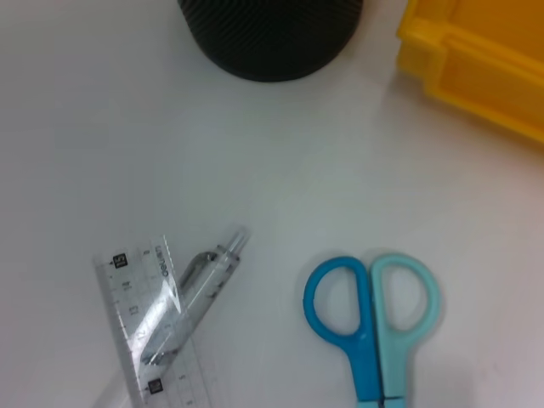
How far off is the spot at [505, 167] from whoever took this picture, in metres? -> About 0.215 metres
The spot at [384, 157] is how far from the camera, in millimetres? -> About 220 millimetres
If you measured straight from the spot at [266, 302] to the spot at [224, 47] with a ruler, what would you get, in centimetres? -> About 10.5 centimetres
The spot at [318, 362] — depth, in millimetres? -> About 205 millimetres
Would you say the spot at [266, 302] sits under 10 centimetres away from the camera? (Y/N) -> N
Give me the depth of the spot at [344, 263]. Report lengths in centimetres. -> About 20.8 centimetres
